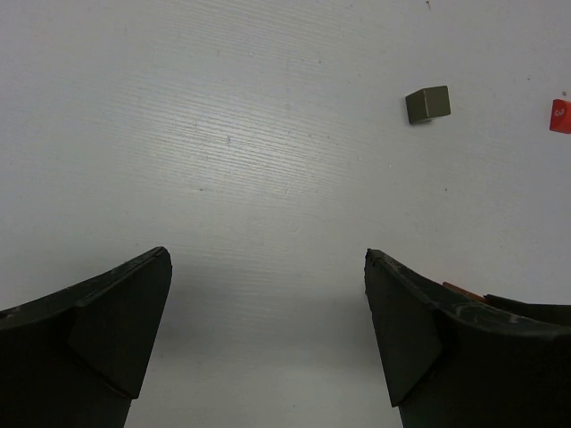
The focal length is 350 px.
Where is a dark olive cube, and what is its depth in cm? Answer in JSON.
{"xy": [429, 102], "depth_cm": 33.9}
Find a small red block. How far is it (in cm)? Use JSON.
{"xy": [562, 107], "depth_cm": 40.0}
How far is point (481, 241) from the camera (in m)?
0.396
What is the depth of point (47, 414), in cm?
7.5
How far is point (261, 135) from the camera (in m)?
0.331
